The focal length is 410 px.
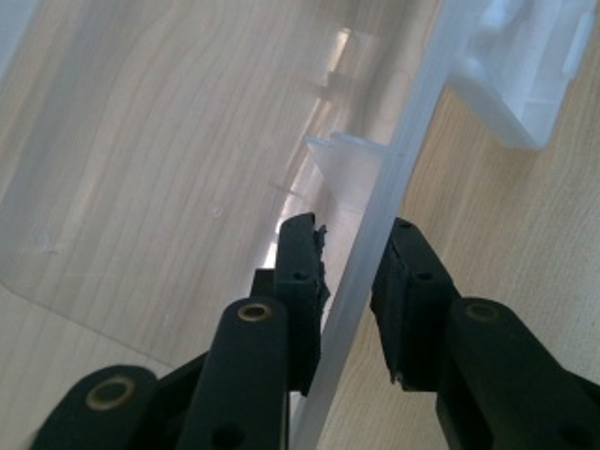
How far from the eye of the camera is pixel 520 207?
0.166 m

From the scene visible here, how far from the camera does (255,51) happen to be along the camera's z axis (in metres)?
0.193

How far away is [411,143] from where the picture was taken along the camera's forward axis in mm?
71

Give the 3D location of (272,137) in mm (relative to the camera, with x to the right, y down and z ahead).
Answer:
(-12, -40, 187)

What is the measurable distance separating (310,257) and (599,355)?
0.139 meters

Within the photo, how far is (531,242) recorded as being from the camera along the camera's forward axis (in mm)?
164

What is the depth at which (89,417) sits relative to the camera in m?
0.053

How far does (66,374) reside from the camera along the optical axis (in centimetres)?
18.9

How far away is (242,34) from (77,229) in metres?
0.123

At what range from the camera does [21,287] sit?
0.649 ft

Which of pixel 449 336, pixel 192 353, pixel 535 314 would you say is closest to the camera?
pixel 449 336

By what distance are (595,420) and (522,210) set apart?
0.134m

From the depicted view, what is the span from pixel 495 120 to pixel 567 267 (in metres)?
0.089

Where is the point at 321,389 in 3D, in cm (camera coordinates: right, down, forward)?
(0.4, 3.2, 7.9)

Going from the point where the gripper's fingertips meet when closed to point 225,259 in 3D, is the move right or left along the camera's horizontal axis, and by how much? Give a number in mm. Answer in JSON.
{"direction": "left", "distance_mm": 44}

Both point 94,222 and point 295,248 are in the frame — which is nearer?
point 295,248

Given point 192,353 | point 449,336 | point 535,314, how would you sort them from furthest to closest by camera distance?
point 192,353 > point 535,314 > point 449,336

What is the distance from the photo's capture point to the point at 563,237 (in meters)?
0.162

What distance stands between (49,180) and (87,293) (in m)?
0.060

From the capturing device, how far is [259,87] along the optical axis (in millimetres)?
191

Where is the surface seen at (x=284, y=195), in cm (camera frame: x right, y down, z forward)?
(-0.7, -1.3, 18.3)

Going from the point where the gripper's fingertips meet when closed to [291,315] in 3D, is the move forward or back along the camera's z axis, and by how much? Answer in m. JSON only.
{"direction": "back", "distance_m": 0.035}

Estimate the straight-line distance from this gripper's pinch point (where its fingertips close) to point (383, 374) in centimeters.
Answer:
8.2

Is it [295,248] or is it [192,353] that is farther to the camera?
[192,353]

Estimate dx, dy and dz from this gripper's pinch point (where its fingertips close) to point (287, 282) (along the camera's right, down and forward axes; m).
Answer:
(-0.013, 0.003, -0.035)

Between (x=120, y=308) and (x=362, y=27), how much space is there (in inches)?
6.73

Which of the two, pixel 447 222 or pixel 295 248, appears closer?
pixel 295 248
